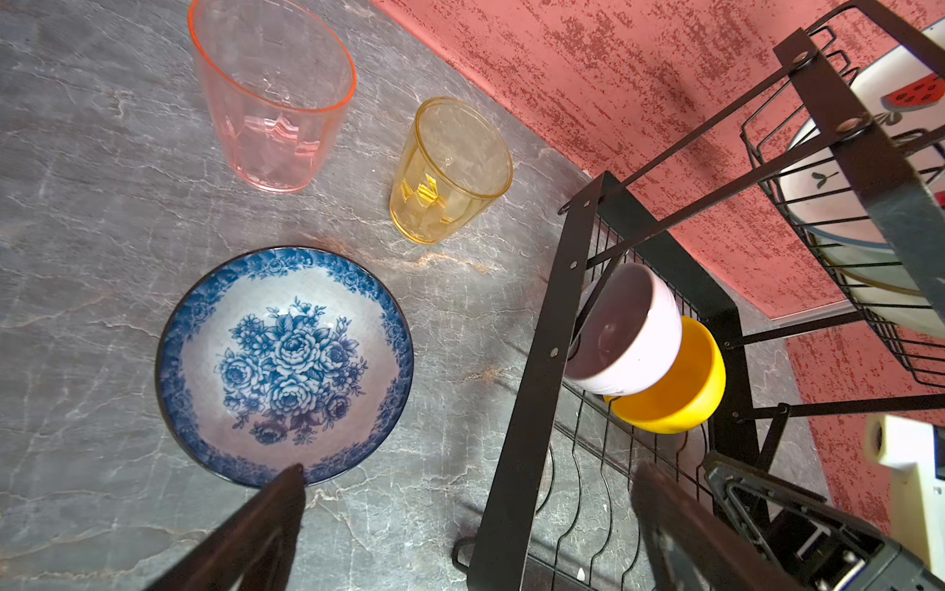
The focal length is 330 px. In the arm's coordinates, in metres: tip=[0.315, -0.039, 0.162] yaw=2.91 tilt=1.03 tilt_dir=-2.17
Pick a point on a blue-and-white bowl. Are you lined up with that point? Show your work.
Blue-and-white bowl: pixel (284, 365)
Where the gripper would land if it went straight down: (342, 479)
Gap right in the image: about -0.047 m
Gap up in the image: about 0.061 m
Image right, in the arm's axes = (cos(yaw), sin(yaw)) = (cos(2.91), sin(2.91)) = (-0.973, 0.230)
Image up, in the arm's axes = (-sin(yaw), cos(yaw)) = (-0.230, -0.973)
Move = gap right * image right + gap up * image up = -0.047 * (-0.973, 0.230) + 0.061 * (-0.230, -0.973) = (0.032, -0.070) m
Goal = tip + move = (0.315, -0.039) + (0.032, -0.070) = (0.347, -0.109) m
Length of the move = sqrt(0.032^2 + (-0.070)^2) = 0.077 m
Lined up (within 0.02 m)? 0.077 >= 0.02, so no
